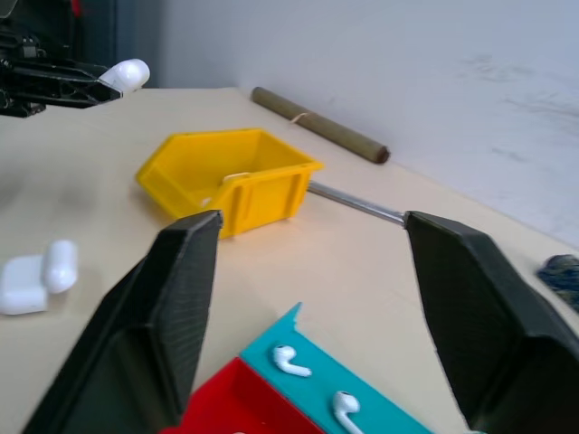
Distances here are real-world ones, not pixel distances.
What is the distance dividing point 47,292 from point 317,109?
679mm

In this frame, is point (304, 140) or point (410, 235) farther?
point (304, 140)

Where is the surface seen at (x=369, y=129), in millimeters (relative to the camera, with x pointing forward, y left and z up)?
(764, -179, 181)

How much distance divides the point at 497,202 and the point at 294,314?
56.8 centimetres

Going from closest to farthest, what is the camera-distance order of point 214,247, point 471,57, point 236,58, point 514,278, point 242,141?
point 514,278 < point 214,247 < point 242,141 < point 471,57 < point 236,58

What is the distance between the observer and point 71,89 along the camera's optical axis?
24.4 cm

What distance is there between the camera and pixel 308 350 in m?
0.26

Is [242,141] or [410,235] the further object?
[242,141]

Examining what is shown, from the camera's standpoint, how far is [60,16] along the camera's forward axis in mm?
812

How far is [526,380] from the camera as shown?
59 mm

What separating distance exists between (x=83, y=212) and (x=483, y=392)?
1.230ft

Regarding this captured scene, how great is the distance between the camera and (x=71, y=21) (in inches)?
32.55

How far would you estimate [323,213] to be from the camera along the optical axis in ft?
1.57

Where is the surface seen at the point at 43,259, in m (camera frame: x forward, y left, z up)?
(0.259, 0.176, -0.033)

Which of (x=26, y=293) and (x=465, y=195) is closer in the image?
(x=26, y=293)

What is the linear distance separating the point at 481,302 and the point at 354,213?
43.3 cm

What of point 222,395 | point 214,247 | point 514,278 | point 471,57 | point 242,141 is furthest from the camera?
point 471,57

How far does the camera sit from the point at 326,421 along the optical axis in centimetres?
22.3

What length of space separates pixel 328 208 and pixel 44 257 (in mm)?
333

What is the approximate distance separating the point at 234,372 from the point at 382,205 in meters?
0.39

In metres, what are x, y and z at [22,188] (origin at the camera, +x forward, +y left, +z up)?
(0.362, 0.270, 0.027)

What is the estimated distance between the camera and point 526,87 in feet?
1.96

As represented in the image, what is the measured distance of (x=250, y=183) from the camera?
1.116 ft
